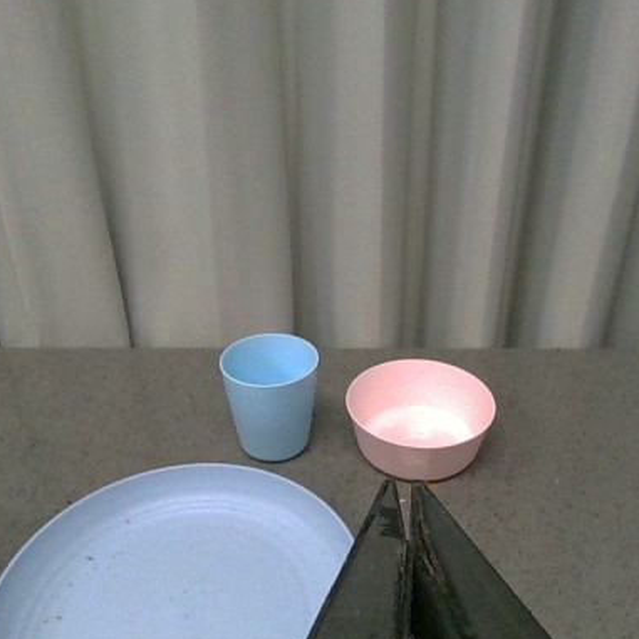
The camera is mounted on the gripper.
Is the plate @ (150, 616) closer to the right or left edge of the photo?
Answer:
Left
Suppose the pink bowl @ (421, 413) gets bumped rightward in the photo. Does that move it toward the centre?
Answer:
No
